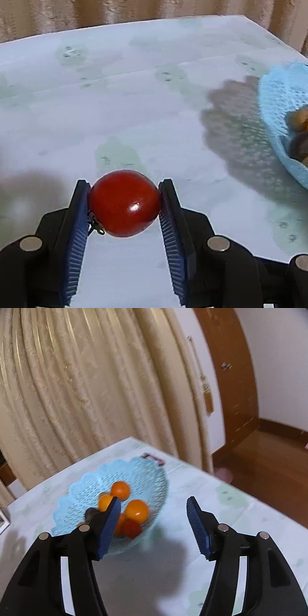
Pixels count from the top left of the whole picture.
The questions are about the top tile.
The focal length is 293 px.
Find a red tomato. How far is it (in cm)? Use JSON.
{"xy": [124, 203], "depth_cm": 10.8}
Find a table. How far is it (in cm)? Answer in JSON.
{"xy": [32, 109], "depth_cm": 32.8}
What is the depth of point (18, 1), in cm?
56.8
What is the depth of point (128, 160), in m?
0.28
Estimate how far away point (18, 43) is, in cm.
40.3
